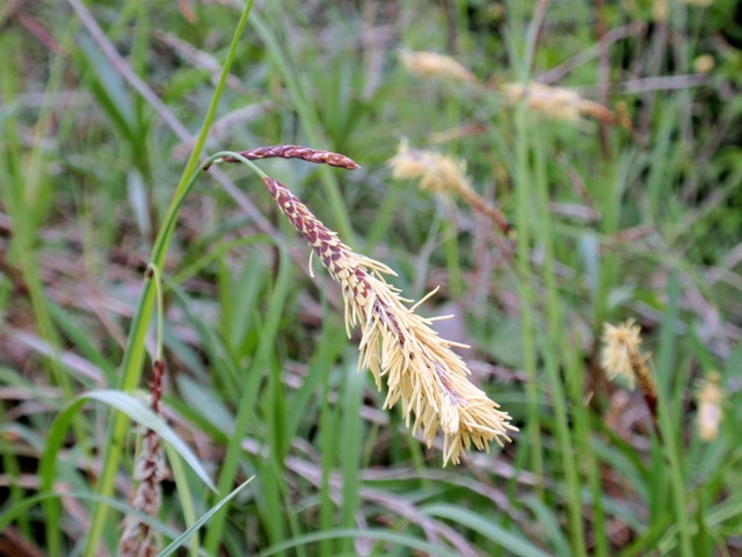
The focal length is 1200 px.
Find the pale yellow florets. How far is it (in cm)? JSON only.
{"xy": [401, 345], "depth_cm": 13.1}
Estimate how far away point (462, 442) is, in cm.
13.3
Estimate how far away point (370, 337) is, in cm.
13.3
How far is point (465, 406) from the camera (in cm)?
13.0
